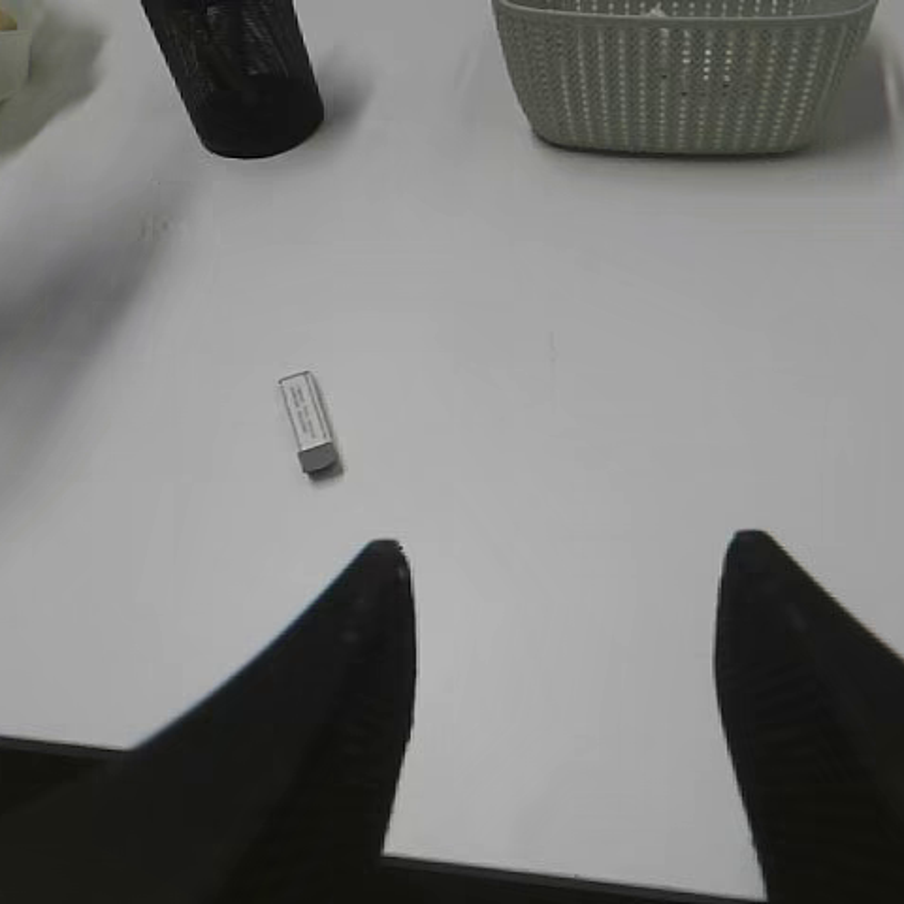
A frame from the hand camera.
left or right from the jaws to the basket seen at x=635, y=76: Right.
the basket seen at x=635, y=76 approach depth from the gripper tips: 15.4 in.
